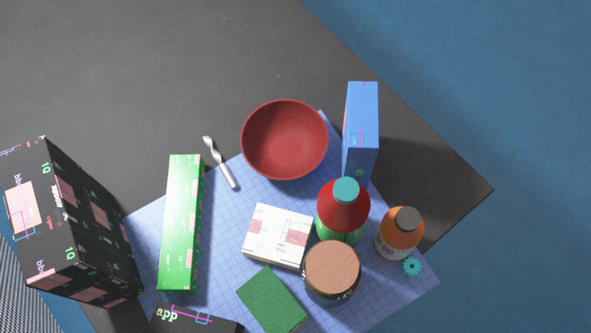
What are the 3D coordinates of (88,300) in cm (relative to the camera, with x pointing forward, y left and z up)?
(65.6, 26.4, -17.0)

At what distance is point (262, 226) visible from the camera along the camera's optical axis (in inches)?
28.94

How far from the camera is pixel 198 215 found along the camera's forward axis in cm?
75.7

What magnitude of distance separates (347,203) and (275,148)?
0.789ft

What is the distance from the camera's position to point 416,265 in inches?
28.17

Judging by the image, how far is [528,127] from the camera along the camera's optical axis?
63.21 inches

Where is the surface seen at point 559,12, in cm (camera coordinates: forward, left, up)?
(175.9, -90.0, 52.6)

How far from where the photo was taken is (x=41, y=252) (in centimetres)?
53.6

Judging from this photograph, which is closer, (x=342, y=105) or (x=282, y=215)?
(x=282, y=215)

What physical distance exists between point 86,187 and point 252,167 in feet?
0.739

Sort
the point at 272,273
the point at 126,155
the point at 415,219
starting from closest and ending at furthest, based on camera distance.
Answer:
the point at 415,219 < the point at 272,273 < the point at 126,155

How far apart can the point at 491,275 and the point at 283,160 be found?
3.010 feet

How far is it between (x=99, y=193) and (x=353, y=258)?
0.362m

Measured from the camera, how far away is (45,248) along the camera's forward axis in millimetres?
537

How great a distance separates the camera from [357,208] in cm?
61.5

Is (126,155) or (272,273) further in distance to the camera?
(126,155)

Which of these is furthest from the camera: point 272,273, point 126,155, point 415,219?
point 126,155

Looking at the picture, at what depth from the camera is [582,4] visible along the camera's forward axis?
176.8 cm

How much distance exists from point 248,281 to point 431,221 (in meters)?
0.281

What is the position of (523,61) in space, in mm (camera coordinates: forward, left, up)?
(1693, -750, 346)

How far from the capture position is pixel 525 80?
1666 millimetres

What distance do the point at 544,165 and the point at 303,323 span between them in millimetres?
1147

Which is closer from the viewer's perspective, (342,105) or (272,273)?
(272,273)
